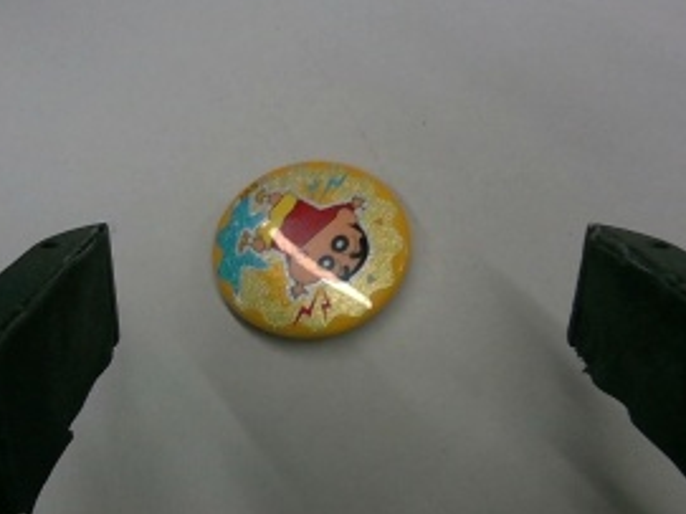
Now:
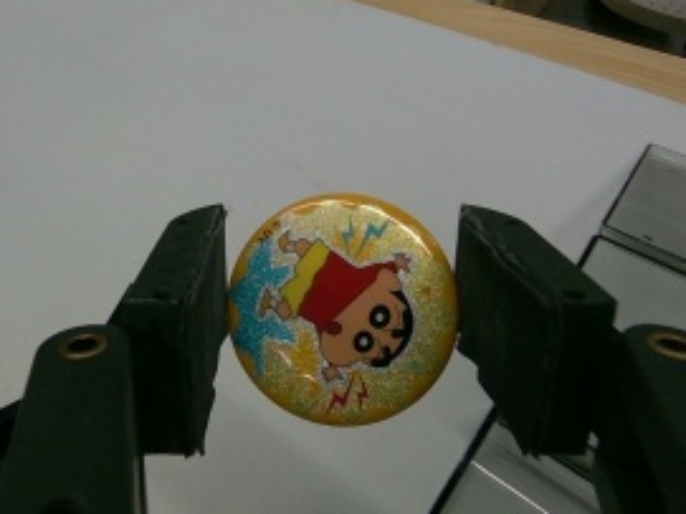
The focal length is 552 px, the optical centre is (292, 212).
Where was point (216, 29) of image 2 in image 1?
out of view
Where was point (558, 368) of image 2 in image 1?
on the gripper
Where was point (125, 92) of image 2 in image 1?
out of view
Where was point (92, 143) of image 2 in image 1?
out of view
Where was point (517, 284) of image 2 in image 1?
on the gripper
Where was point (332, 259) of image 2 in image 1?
moved
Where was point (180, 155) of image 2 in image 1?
out of view
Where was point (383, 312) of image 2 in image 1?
moved
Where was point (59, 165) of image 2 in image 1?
out of view
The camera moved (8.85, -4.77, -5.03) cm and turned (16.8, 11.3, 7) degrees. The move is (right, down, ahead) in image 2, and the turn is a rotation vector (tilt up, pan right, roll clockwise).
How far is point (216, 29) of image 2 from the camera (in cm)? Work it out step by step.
Match in image 1: out of view, so can't triangulate
Depth ≈ 38.7 cm
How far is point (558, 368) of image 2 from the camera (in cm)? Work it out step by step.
Match in image 1: it moves with the camera, so can't triangulate
Depth ≈ 6.7 cm
